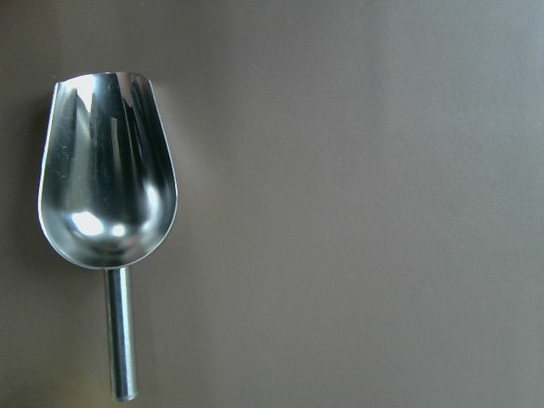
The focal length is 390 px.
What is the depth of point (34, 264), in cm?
32.3
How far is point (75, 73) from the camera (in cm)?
30.6
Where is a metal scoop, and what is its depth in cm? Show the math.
Location: (108, 197)
Endpoints: (42, 230), (162, 239)
Size in the image = sqrt((162 - 42)^2 + (239 - 230)^2) = 120 px
True size: about 8.3 cm
Distance = focal length * true size / size in the image = 390 * 8.3 / 120 = 27.0 cm
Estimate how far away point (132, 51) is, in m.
0.31
